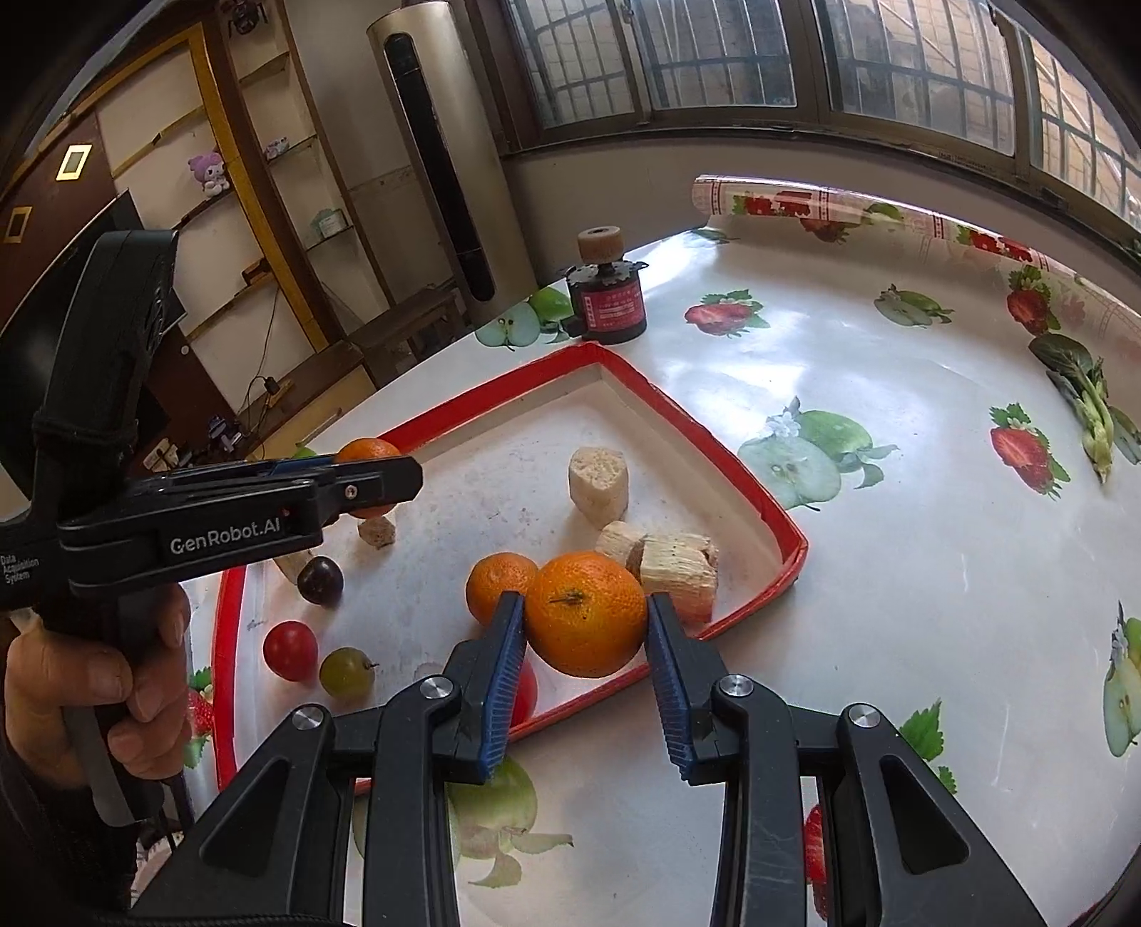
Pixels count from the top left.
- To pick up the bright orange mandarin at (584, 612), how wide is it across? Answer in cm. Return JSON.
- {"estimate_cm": 3.4}
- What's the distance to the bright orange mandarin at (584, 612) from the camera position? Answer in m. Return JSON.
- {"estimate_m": 0.107}
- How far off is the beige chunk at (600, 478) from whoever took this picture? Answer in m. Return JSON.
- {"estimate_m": 0.199}
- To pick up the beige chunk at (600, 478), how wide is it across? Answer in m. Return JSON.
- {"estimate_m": 0.028}
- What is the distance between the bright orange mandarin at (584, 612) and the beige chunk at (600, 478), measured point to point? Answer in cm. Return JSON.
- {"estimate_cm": 9.9}
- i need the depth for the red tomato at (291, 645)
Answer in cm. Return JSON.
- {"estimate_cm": 17.8}
